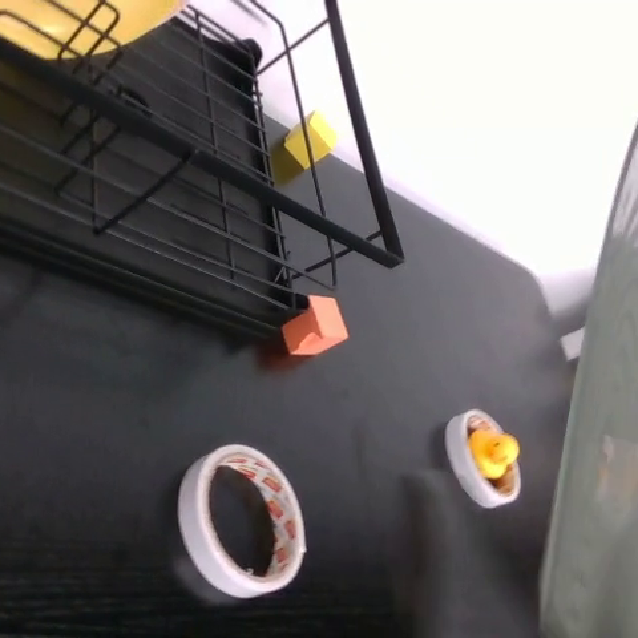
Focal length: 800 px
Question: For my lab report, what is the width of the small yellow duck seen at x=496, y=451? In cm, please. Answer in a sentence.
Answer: Width-wise, the small yellow duck seen at x=496, y=451 comes in at 4.3 centimetres.

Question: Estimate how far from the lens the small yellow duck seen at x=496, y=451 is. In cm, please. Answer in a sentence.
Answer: The small yellow duck seen at x=496, y=451 lies at roughly 78.0 centimetres from the camera.

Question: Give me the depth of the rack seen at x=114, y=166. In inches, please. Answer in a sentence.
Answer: In camera coordinates, the rack seen at x=114, y=166 has a depth of 23.6 inches.

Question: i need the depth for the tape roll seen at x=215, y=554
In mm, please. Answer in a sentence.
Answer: The depth of the tape roll seen at x=215, y=554 is 87 millimetres.

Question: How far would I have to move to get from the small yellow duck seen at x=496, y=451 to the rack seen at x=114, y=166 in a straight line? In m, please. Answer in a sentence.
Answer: The Euclidean distance from the small yellow duck seen at x=496, y=451 to the rack seen at x=114, y=166 measures 0.455 metres.

